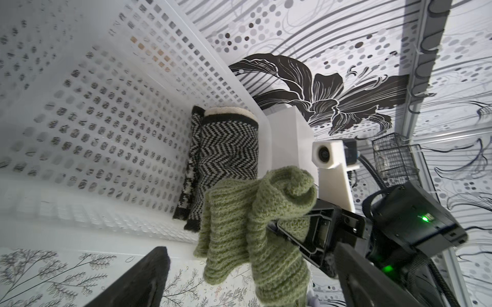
The basket near (106, 106) is at a depth of 24 centimetres.
The TCP must translate sideways to align with the scarf near (239, 226), by 1 centimetre left.
The black-and-white zigzag knit roll near (228, 159) is located 22 centimetres from the end effector's fingertips.
The horizontal and vertical correction to target the basket near (106, 106) is 19 centimetres left and 4 centimetres up.
Moving straight along its axis, the tool tip reaches the level of the scarf near (239, 226) after 6 centimetres.
